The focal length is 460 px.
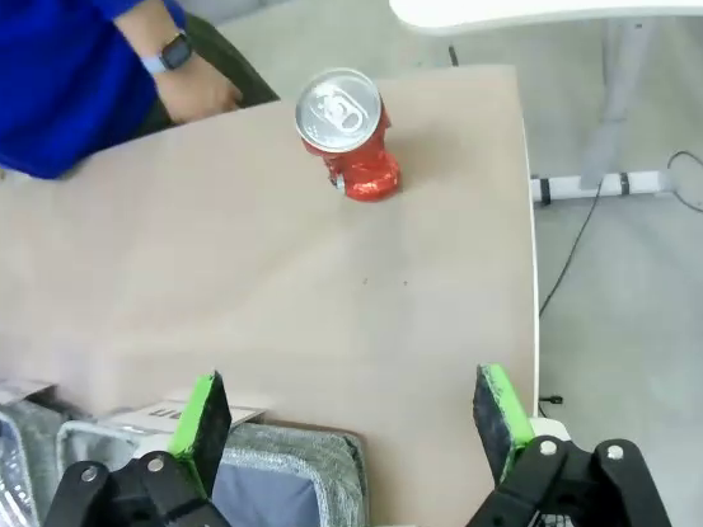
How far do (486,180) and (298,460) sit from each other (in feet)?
0.791

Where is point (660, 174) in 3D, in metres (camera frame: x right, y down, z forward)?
(0.848, -0.240, 1.049)

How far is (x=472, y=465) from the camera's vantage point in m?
0.306

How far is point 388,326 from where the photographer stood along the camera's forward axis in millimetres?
348

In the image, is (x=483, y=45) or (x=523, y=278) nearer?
(x=523, y=278)

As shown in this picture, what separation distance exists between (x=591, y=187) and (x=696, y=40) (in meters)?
0.665

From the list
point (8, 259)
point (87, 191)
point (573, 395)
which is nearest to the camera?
point (87, 191)

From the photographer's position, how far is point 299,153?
1.323 ft

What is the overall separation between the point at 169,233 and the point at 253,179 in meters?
0.110

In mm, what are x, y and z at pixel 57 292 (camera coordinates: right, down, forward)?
(-377, 39, 509)

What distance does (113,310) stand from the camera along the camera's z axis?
460 mm

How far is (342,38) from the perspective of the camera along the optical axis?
4.913 ft

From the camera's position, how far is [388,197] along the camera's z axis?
36.4 centimetres

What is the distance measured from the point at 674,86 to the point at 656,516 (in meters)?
1.448

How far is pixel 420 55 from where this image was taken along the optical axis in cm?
138.4

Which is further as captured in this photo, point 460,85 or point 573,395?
point 573,395

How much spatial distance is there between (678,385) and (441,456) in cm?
101.0

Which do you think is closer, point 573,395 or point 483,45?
point 573,395

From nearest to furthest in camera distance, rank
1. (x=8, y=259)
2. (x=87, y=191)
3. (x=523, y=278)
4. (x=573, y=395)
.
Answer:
1. (x=523, y=278)
2. (x=87, y=191)
3. (x=8, y=259)
4. (x=573, y=395)

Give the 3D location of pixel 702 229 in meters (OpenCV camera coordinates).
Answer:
(0.942, -0.089, 0.980)

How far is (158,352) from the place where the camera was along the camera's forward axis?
0.427m

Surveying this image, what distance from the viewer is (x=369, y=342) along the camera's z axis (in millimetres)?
351

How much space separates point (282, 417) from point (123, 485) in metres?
0.287
